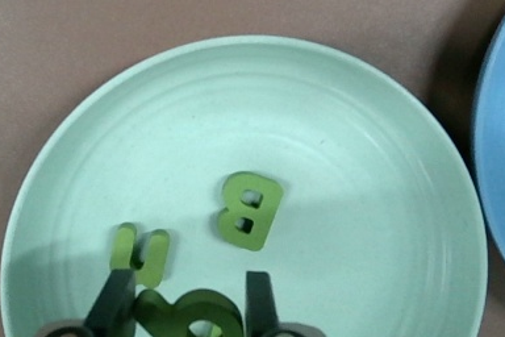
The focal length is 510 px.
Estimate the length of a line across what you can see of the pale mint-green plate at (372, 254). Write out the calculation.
Real size ≈ 18.5 cm
Edge pixels: (22, 184), (481, 220)
Apparent size = √((481 − 22)² + (220 − 184)²) = 460 px
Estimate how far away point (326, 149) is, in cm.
22.4
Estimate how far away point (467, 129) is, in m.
0.238
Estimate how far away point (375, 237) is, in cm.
23.0
